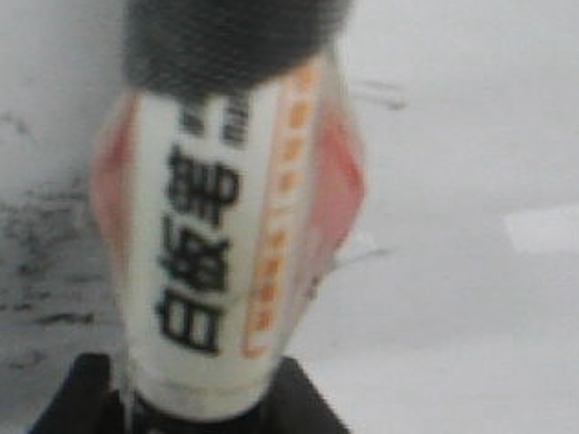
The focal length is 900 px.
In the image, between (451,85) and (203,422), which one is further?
(451,85)

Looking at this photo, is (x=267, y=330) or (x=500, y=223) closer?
(x=267, y=330)

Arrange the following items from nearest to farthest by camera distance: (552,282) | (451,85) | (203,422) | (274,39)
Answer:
(274,39) < (203,422) < (451,85) < (552,282)

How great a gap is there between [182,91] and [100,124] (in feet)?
0.136

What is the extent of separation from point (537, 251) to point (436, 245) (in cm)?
1.5

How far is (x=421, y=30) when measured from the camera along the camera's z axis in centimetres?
11.2

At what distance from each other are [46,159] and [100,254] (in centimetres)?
1.8

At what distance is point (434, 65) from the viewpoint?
115mm

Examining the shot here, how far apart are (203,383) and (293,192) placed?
2.3cm

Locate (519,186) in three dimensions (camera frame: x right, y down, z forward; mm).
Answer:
(31, -4, 129)

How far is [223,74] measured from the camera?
7.6 cm

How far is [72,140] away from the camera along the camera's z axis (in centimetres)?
11.7

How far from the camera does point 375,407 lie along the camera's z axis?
0.154 m

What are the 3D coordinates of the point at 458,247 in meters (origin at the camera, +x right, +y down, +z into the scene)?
(0.024, 0.004, 0.134)

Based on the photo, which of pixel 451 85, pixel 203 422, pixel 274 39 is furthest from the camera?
pixel 451 85

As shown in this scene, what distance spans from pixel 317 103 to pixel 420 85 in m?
0.038

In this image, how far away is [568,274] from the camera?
5.51 inches

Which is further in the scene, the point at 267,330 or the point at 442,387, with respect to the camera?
the point at 442,387

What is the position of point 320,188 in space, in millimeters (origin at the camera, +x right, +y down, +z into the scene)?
(3, -3, 94)

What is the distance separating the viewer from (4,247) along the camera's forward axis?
0.126 meters

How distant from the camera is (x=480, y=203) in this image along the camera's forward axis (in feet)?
0.425

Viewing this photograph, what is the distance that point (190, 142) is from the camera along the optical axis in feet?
0.260
